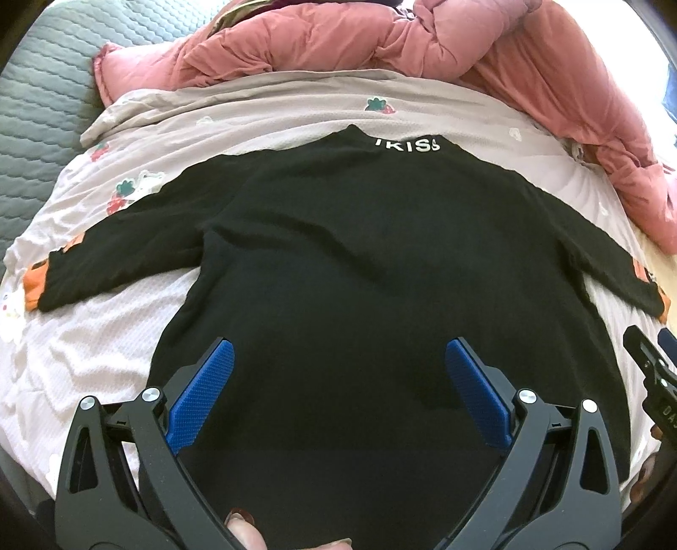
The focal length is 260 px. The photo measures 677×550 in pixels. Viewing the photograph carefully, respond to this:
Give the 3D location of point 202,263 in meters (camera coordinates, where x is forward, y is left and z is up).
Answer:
(0.185, 0.106, 0.005)

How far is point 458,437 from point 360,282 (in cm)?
13.2

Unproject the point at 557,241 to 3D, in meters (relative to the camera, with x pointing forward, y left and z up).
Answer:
(0.228, -0.262, 0.034)

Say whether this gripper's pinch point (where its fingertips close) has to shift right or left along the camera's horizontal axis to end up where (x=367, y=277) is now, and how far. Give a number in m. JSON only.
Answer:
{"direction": "right", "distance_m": 0.023}

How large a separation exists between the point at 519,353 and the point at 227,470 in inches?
8.53

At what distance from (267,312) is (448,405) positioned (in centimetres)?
13.6

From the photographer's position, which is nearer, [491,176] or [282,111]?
[491,176]

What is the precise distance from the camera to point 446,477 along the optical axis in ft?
0.36

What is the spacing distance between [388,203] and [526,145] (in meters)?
0.38

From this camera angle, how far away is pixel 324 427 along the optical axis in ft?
0.43

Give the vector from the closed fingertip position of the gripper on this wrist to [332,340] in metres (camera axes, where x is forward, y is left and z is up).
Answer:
(0.032, 0.003, -0.010)

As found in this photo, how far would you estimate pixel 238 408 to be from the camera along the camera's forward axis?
0.423ft

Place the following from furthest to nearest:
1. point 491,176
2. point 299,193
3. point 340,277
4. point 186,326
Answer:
1. point 491,176
2. point 299,193
3. point 340,277
4. point 186,326

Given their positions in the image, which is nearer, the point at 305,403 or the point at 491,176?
the point at 305,403

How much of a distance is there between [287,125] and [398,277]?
0.28 meters

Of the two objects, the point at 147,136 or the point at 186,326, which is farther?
the point at 147,136

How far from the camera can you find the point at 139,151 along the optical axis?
307 mm

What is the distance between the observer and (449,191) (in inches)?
10.39

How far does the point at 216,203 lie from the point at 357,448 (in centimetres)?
24.5

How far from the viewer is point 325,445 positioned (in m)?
0.12

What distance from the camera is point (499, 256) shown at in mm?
217

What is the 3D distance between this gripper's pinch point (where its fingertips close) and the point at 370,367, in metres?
0.04

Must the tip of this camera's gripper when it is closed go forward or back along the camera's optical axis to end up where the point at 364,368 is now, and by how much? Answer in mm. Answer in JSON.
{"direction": "forward", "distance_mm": 23}

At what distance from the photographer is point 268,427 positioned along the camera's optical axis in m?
0.13

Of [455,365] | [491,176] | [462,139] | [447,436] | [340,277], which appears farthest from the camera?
[462,139]

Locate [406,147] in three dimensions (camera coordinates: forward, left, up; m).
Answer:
(0.305, -0.090, 0.161)

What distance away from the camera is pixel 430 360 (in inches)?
6.24
